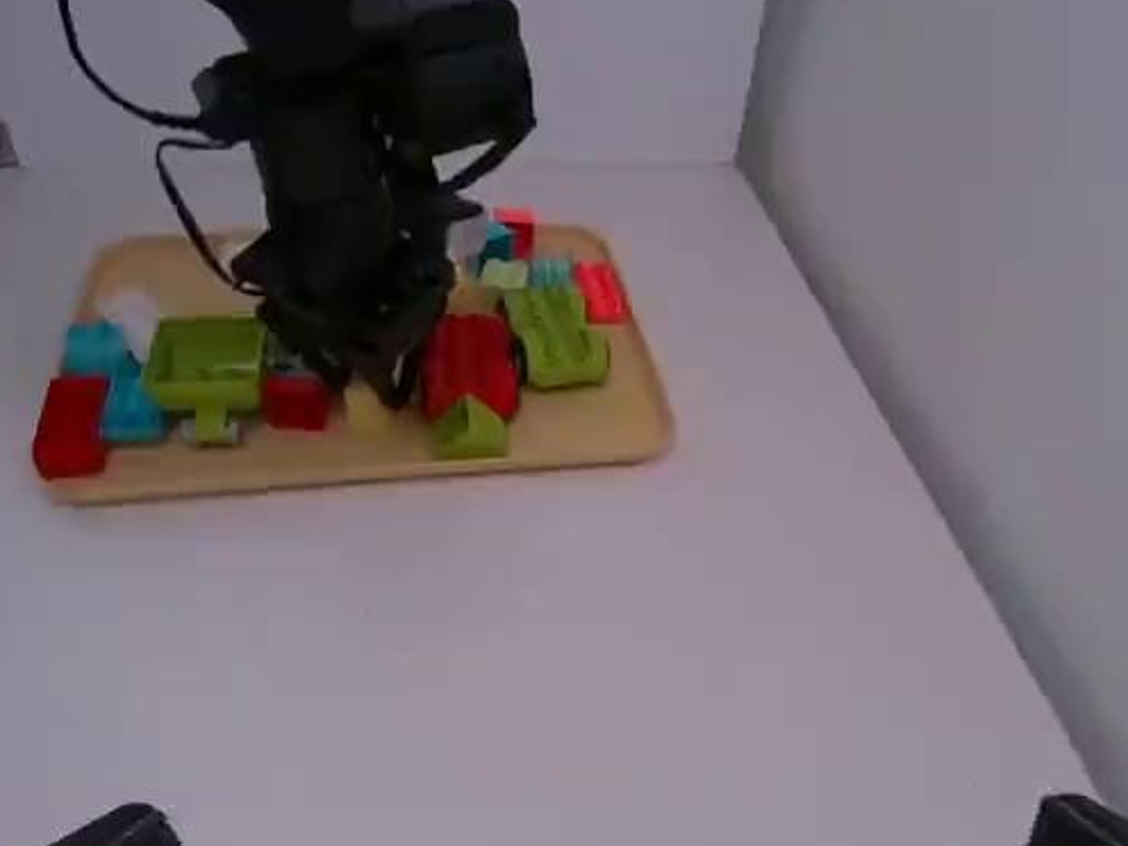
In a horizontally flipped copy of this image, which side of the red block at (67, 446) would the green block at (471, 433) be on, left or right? left
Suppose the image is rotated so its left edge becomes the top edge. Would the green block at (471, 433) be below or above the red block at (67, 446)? below
